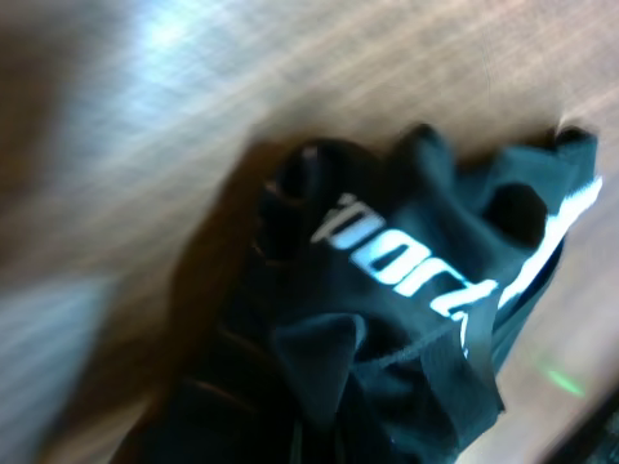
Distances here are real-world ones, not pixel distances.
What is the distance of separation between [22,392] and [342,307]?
7.3 cm

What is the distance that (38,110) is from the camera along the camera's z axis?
0.07 m

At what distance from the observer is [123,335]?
0.10 m

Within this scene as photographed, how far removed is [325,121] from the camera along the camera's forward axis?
0.11m

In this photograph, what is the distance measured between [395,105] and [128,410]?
109 mm

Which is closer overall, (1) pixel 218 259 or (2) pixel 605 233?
(1) pixel 218 259

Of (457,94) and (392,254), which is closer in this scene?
(392,254)

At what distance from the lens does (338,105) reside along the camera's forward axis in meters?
0.11

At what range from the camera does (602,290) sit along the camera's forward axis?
0.28 m

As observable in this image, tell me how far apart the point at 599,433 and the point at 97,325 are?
47.3 cm

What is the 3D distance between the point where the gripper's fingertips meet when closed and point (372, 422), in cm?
3.2

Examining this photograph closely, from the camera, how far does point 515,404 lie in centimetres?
28.1

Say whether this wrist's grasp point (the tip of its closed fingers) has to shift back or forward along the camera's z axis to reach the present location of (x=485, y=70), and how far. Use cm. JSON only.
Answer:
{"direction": "forward", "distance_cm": 3.4}

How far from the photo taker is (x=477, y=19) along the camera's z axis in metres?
0.12

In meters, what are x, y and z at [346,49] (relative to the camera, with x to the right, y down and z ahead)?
(0.009, -0.044, 0.101)

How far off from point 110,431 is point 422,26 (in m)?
0.14

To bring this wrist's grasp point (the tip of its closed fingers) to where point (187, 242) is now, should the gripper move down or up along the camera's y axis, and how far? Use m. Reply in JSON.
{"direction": "up", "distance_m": 0.031}

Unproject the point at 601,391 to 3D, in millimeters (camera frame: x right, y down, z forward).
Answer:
(292, 159, 407)

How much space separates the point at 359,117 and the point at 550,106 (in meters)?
0.09

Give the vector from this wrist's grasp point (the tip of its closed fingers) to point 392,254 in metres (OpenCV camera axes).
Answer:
(0.017, -0.029, -0.002)

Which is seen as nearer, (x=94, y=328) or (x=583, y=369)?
(x=94, y=328)

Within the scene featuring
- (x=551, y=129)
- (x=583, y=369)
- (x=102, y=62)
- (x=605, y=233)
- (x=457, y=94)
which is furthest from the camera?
(x=583, y=369)

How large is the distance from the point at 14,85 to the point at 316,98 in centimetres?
6.1

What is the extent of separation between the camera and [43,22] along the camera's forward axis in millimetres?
69

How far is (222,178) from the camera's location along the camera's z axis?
0.10 m

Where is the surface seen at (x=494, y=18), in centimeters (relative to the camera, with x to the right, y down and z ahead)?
(5.5, -6.4, 12.2)

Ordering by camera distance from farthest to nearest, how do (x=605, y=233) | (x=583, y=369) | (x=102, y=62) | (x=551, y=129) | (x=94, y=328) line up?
(x=583, y=369), (x=605, y=233), (x=551, y=129), (x=94, y=328), (x=102, y=62)
